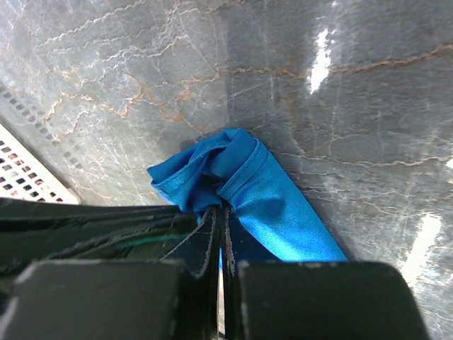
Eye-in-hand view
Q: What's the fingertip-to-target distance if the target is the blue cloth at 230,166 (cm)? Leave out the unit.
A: 3
